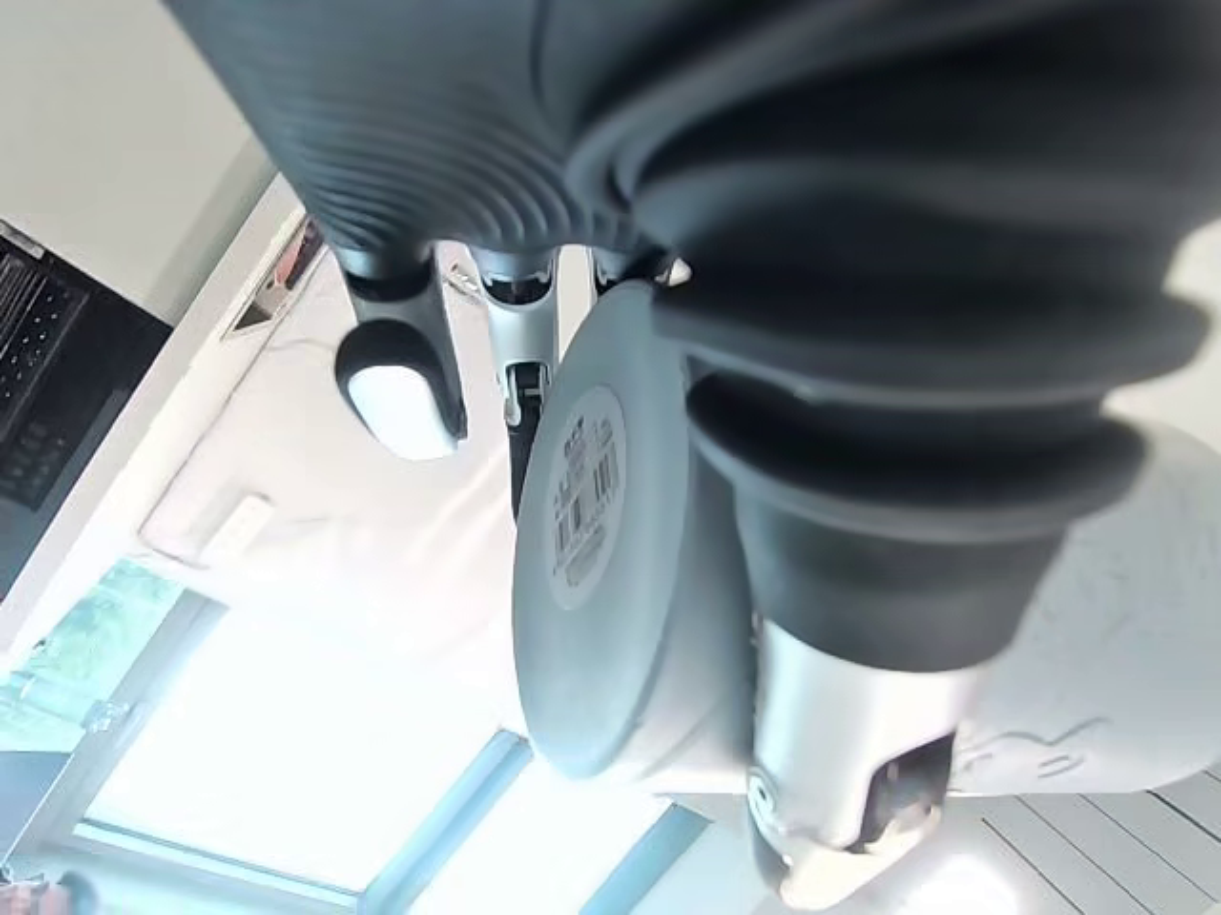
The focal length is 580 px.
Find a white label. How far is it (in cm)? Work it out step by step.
Position in the image: (586, 485)
Edges: (571, 609), (599, 388)
Size in pixels = sqrt((599 - 571)^2 + (609 - 388)^2) = 223 px
True size: about 4.0 cm
Depth = focal length * true size / size in pixels = 580 * 4.0 / 223 = 10.4 cm
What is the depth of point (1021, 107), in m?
0.04
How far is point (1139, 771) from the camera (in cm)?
10.3
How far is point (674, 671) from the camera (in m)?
0.08
